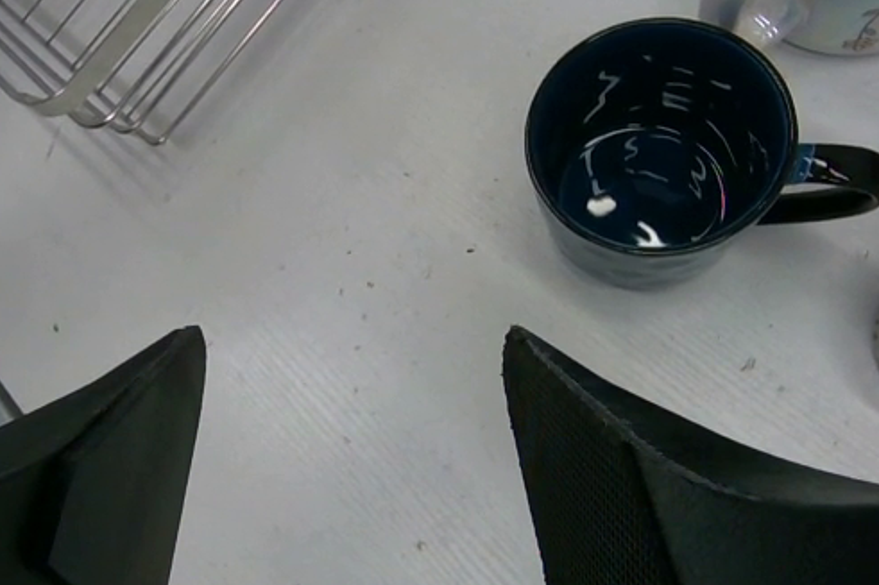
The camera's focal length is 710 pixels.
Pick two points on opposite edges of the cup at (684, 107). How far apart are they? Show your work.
Actual size ≈ 8.4 cm
Opposite edges: (652, 20), (734, 238)
Size in the image = √((734 − 652)² + (238 − 20)²) = 233 px
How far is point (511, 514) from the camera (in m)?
0.31
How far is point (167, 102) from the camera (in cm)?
42.1
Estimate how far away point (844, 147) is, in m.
0.23
